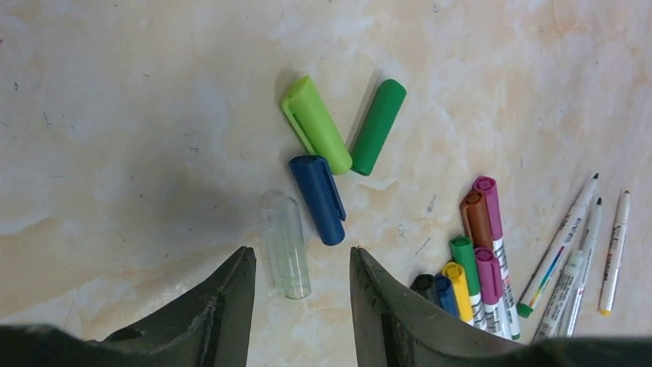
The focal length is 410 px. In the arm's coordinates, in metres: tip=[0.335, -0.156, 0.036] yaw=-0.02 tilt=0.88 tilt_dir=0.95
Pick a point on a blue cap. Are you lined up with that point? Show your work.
Blue cap: pixel (310, 170)
Spot straight below the gripper: (276, 246)
Gap right in the picture ~ 0.010 m
Gap up in the picture ~ 0.030 m
Picture right, in the arm's axes = (cos(yaw), sin(yaw)) = (cos(-0.02), sin(-0.02)) = (1.000, -0.020)
Picture up, in the arm's axes = (-sin(yaw), cos(yaw)) = (0.020, 1.000)
Move = gap right * picture right + gap up * picture up = 0.010 * (1.000, -0.020) + 0.030 * (0.020, 1.000) = (0.011, 0.030) m
Goal = tip + move = (0.335, -0.156) + (0.011, 0.030) = (0.346, -0.126) m
Length of the move = sqrt(0.011**2 + 0.030**2) = 0.032 m
Lined up (within 0.02 m)? 0.032 >= 0.02, so no
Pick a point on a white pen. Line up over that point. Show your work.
White pen: pixel (621, 219)
Spot straight below the gripper: (276, 246)
Gap right in the picture ~ 0.383 m
Gap up in the picture ~ -0.035 m (measured in the arm's xy plane; from this camera angle, the point appears above the landing spot)
Picture right, in the arm's axes = (cos(yaw), sin(yaw)) = (cos(-0.02), sin(-0.02)) = (1.000, -0.020)
Picture up, in the arm's axes = (-sin(yaw), cos(yaw)) = (0.020, 1.000)
Move = gap right * picture right + gap up * picture up = 0.383 * (1.000, -0.020) + (-0.035) * (0.020, 1.000) = (0.382, -0.043) m
Goal = tip + move = (0.335, -0.156) + (0.382, -0.043) = (0.717, -0.199) m
Length of the move = sqrt(0.382**2 + (-0.043)**2) = 0.384 m
Already lined up (within 0.02 m)? 0.384 >= 0.02, so no
